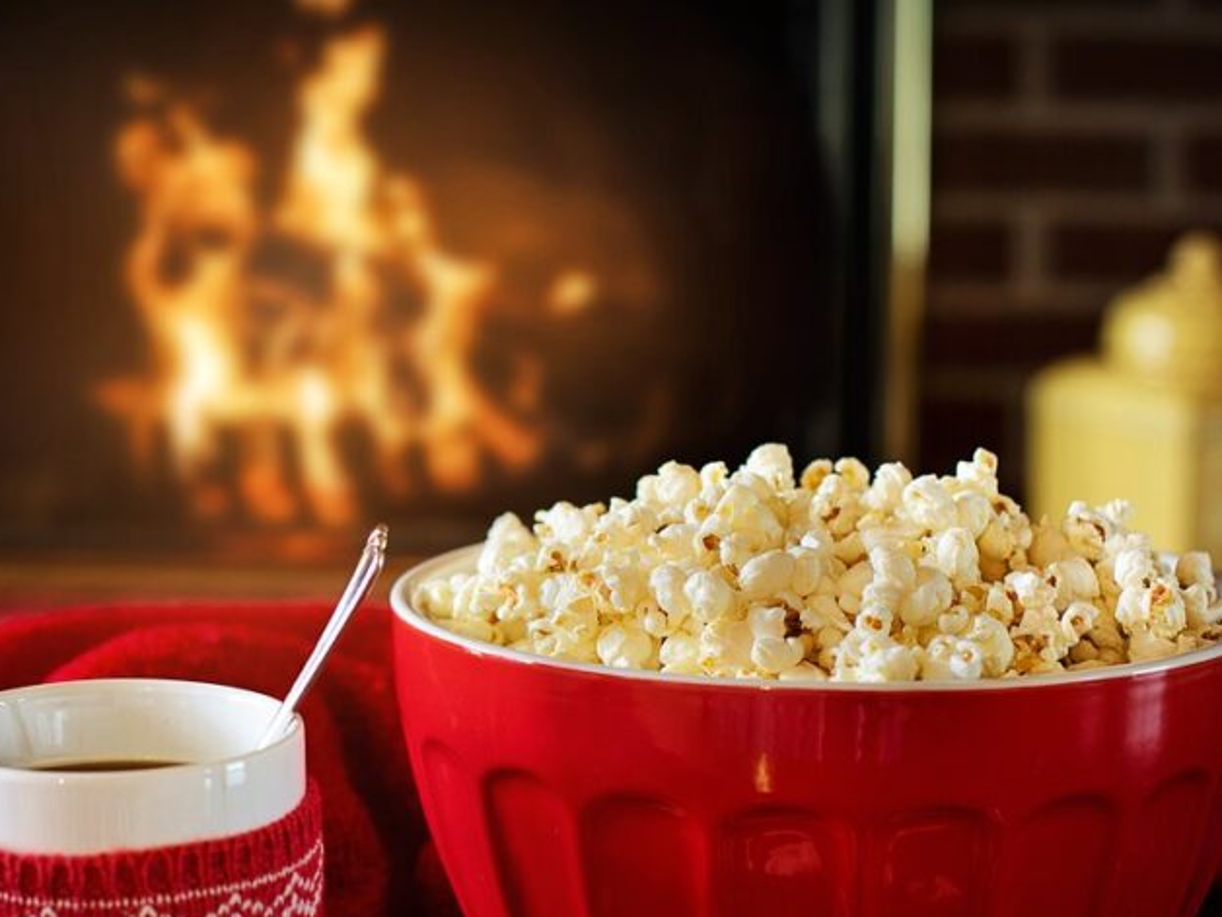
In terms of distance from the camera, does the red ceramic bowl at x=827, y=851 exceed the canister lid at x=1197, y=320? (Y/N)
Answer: N
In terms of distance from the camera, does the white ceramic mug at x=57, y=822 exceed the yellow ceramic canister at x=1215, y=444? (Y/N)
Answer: N
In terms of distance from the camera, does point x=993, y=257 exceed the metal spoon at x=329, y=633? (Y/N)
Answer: Y
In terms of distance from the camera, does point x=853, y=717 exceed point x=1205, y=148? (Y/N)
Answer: N
